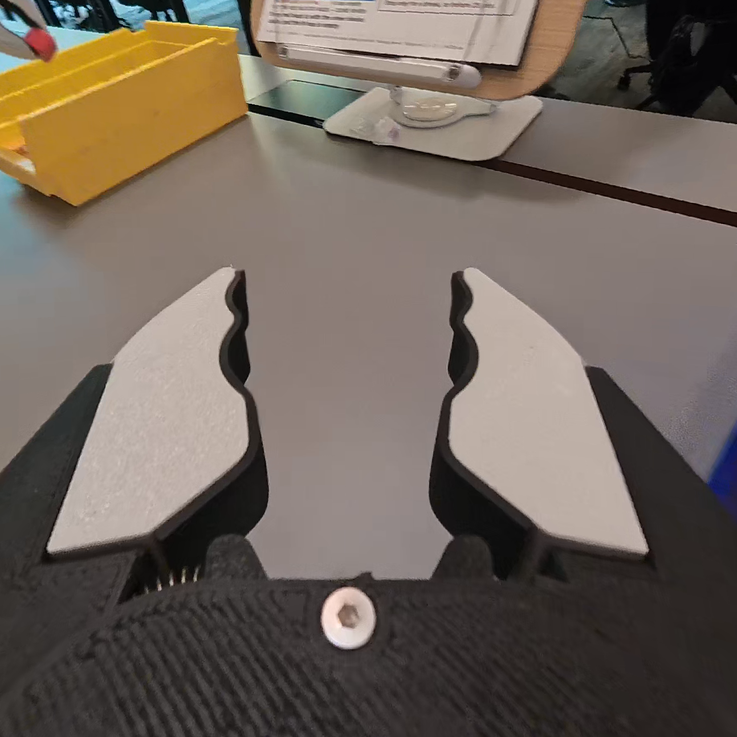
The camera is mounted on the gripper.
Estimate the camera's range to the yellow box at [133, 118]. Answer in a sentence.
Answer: The depth of the yellow box at [133, 118] is 0.461 m.
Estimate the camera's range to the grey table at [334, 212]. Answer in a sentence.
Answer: The depth of the grey table at [334, 212] is 0.416 m.
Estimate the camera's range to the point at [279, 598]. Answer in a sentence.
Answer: The depth of the point at [279, 598] is 0.056 m.
